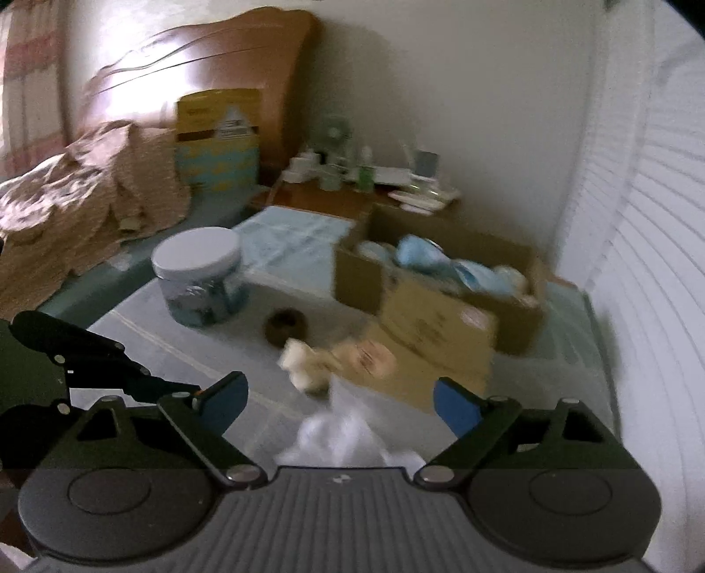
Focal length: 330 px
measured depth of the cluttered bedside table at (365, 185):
33.3 inches
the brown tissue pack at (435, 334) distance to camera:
9.4 inches
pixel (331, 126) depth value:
30.8 inches
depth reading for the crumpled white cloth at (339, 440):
7.6 inches
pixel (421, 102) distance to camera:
32.9 inches
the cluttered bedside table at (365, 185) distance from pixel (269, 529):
34.7 inches
